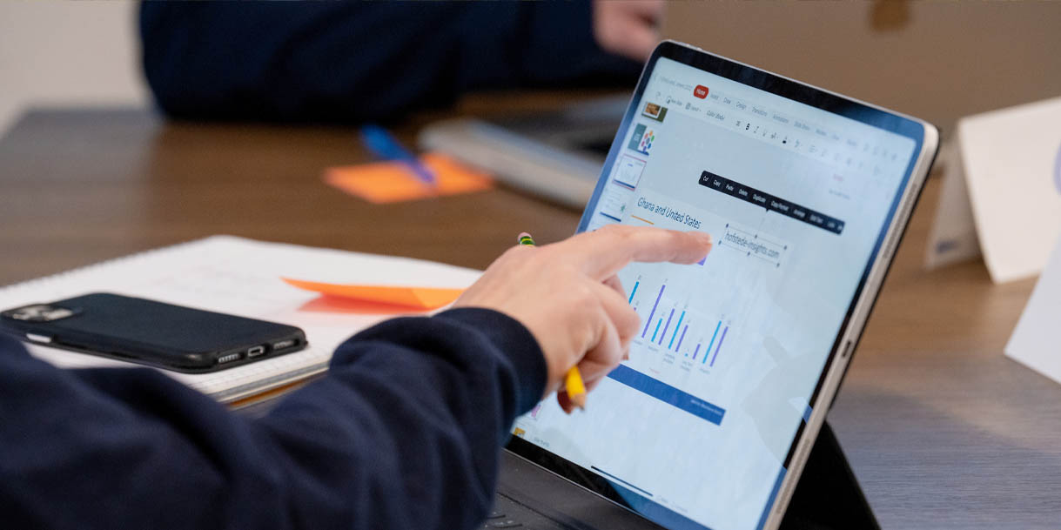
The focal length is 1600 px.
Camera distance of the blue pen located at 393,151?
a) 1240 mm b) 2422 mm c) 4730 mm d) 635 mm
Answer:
a) 1240 mm
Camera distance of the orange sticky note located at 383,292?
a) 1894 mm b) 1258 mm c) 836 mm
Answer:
c) 836 mm
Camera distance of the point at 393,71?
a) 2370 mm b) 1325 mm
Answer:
b) 1325 mm
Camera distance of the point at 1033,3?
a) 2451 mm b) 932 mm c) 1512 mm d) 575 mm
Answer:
b) 932 mm
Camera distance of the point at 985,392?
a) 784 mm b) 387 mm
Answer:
a) 784 mm
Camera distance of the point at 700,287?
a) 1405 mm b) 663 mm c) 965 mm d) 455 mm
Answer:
b) 663 mm
